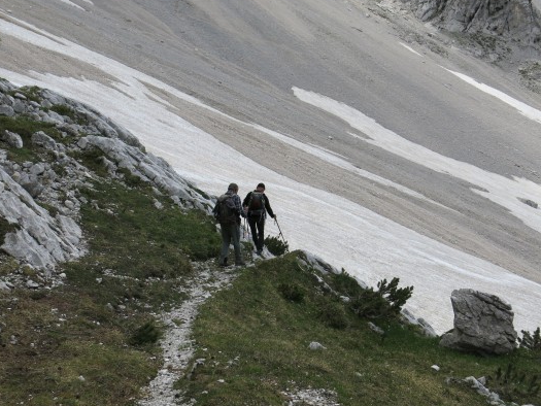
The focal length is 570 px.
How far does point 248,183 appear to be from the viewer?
36938 millimetres

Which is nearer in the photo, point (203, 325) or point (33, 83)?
point (203, 325)

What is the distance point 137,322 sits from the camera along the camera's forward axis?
13.7 metres

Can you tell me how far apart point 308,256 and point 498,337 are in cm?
720

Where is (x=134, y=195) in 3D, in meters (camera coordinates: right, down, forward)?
(-5.19, -0.30, 21.75)

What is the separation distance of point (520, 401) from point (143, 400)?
27.5 feet

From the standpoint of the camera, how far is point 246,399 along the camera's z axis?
9.74 m

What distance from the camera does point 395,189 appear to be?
51821 millimetres

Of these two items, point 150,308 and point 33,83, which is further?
point 33,83

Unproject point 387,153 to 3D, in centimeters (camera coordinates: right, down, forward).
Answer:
(1349, -574, 6491)

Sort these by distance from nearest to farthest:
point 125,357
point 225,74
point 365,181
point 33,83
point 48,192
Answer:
point 125,357
point 48,192
point 33,83
point 365,181
point 225,74

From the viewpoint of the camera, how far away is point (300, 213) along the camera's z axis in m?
34.8

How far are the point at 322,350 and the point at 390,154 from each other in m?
52.7

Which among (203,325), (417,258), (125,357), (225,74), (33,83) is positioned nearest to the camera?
(125,357)

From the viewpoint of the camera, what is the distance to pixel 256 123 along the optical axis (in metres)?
57.1

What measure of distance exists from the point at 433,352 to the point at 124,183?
13.0 m

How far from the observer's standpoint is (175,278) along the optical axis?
17.2 meters

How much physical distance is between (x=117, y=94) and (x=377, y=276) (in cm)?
2916

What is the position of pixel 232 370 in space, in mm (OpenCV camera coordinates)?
(-738, 3243, 11097)

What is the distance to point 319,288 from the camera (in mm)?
19650

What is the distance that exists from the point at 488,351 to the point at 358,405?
8.20m

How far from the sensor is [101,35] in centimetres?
6959

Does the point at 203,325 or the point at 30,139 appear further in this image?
the point at 30,139
